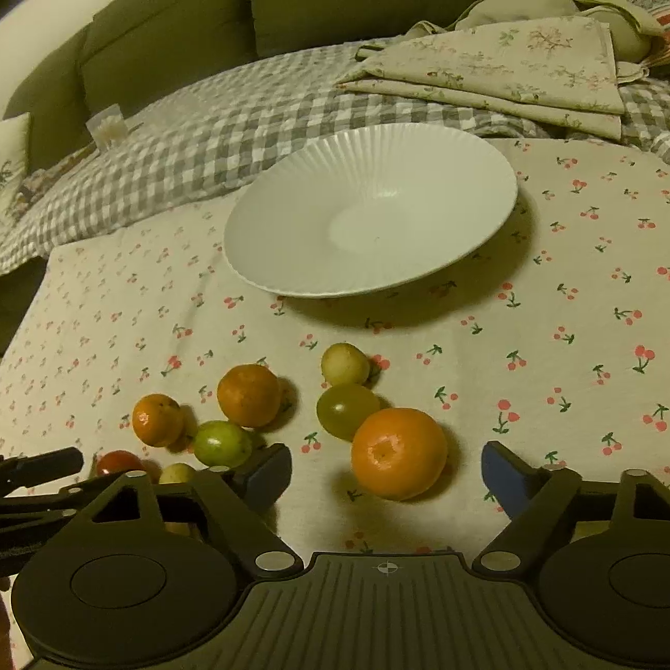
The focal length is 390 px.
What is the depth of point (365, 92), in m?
0.338
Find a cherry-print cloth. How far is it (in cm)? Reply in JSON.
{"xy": [598, 340], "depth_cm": 19.6}
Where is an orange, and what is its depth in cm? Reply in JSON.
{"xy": [398, 447], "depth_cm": 15.8}
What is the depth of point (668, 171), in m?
0.230
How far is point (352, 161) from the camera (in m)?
0.306
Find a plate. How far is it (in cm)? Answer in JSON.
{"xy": [372, 207], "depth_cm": 29.4}
